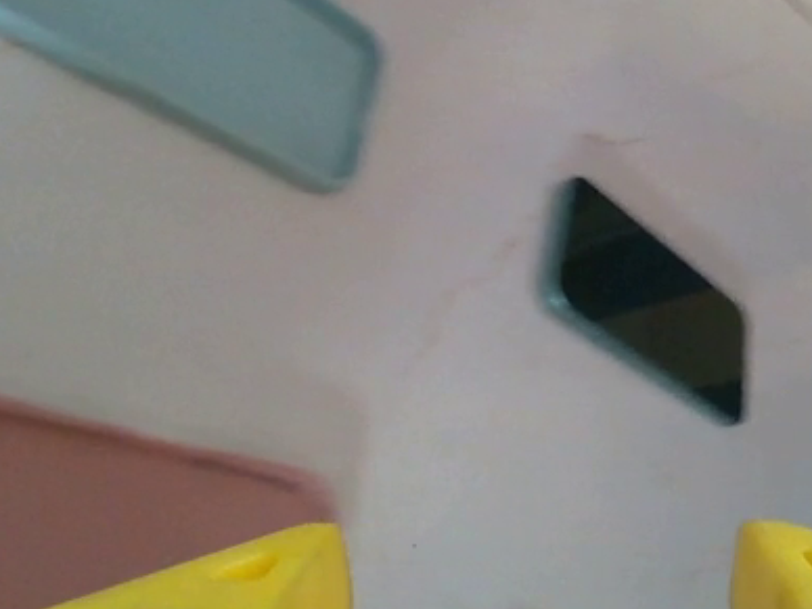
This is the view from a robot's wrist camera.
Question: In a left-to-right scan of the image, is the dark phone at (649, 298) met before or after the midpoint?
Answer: after

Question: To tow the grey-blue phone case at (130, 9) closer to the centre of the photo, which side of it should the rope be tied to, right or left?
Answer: right

